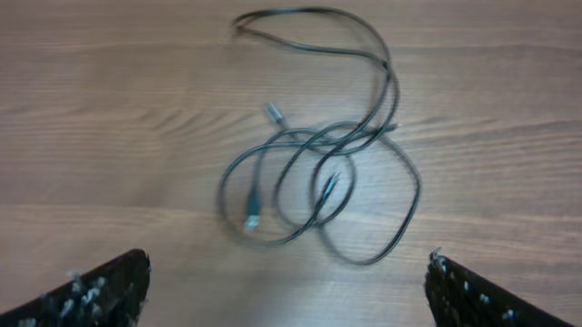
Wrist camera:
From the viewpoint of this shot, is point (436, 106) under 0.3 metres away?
No.
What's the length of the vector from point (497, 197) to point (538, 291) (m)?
0.115
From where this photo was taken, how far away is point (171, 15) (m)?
0.394
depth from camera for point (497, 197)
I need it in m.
0.358
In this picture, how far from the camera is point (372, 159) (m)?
0.365
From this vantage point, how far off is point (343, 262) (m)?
0.349
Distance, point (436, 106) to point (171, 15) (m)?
0.369
